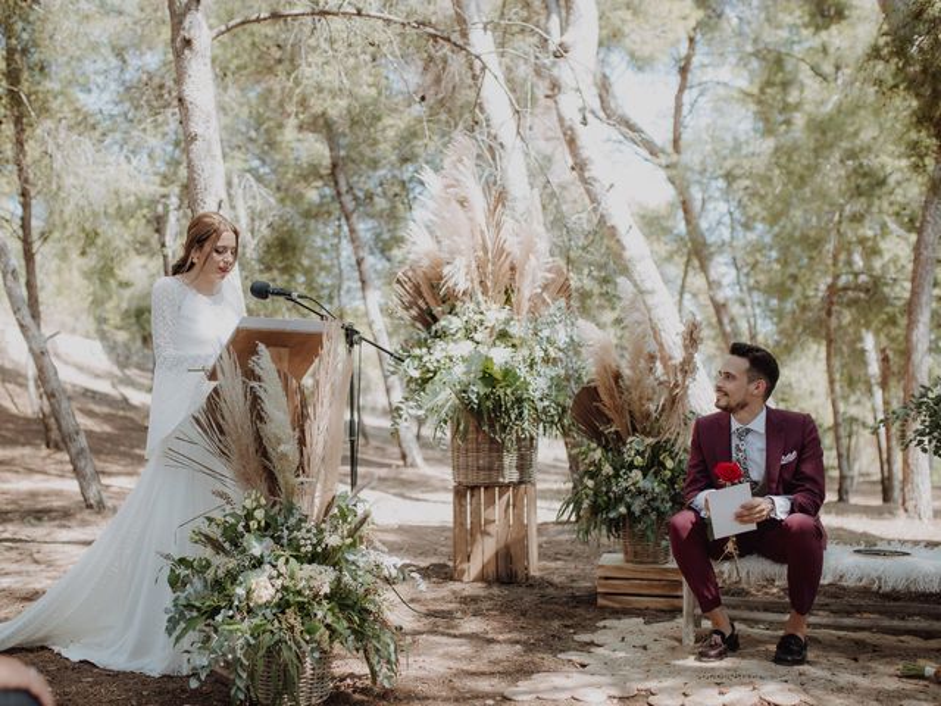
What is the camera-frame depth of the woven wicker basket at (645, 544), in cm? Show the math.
Opposite edges: (621, 541), (668, 541)
Physical size parallel to the image plane: about 23.7 cm
Size in the image = 668 - 621 = 47 px
Focal length: about 930 px
Distance = focal length * physical size / size in the image = 930 * 23.7 / 47 = 469.0 cm
